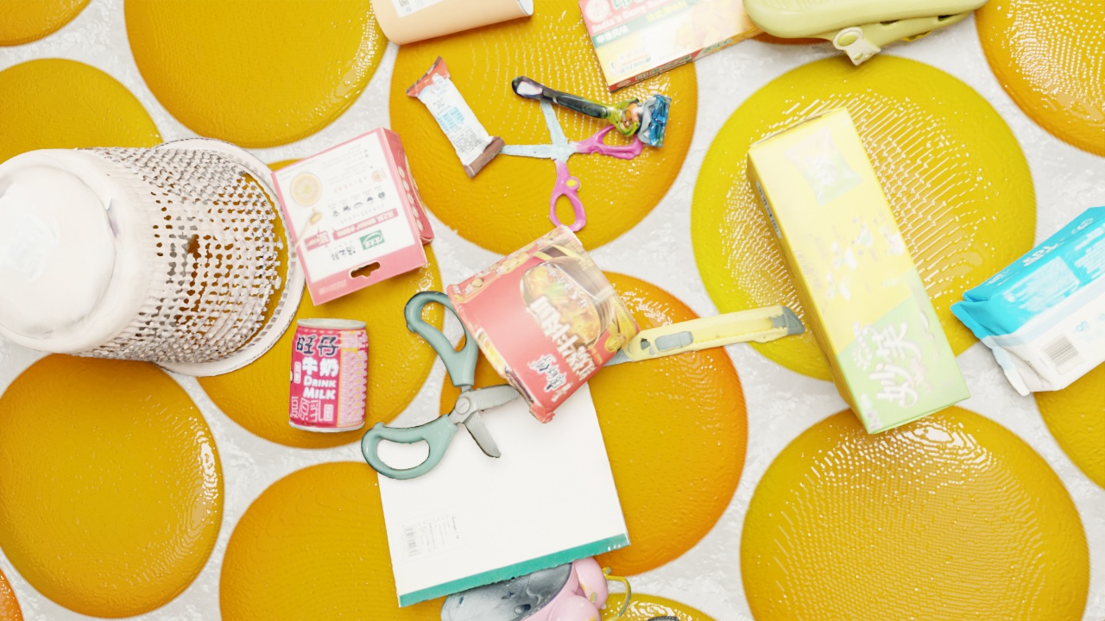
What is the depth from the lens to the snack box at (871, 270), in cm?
58.1
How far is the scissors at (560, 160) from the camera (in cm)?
68.4
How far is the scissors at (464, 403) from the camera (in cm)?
69.2
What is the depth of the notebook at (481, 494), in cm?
68.4
